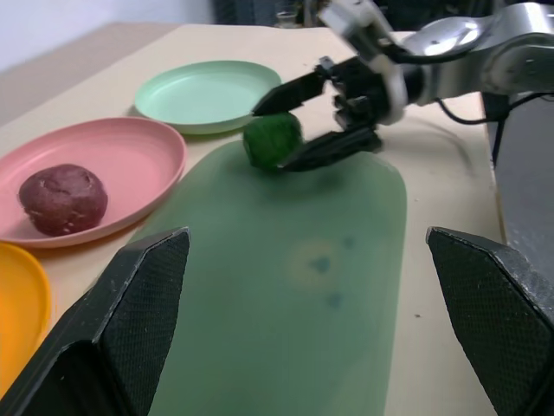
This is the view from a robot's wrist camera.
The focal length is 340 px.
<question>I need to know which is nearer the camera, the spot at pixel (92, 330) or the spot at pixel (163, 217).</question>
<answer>The spot at pixel (92, 330), it seems.</answer>
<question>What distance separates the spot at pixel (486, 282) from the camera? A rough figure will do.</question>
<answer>73 millimeters.</answer>
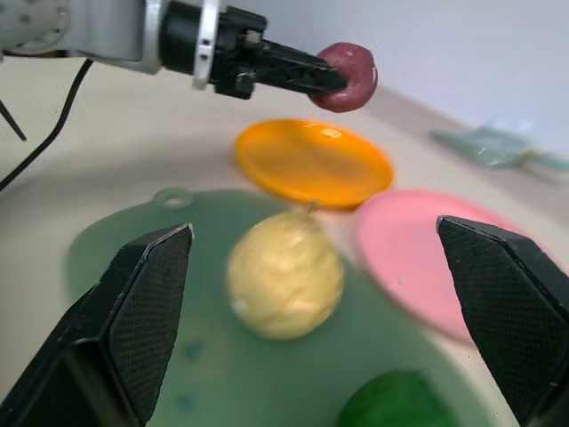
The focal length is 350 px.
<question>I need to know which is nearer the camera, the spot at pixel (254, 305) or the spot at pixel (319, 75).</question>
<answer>The spot at pixel (254, 305), it seems.</answer>
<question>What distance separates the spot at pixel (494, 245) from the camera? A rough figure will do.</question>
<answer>75 millimeters.</answer>
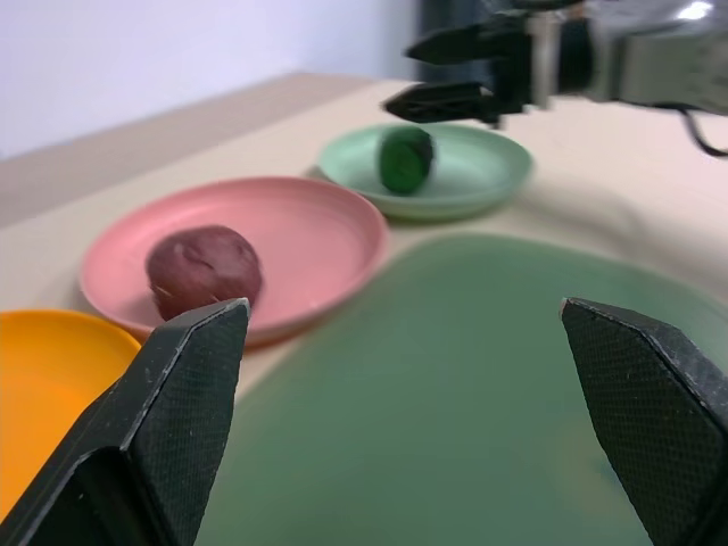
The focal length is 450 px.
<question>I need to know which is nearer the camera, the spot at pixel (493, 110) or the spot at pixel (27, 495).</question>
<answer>The spot at pixel (27, 495), it seems.</answer>
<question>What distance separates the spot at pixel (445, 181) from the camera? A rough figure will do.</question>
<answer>411 millimeters.</answer>
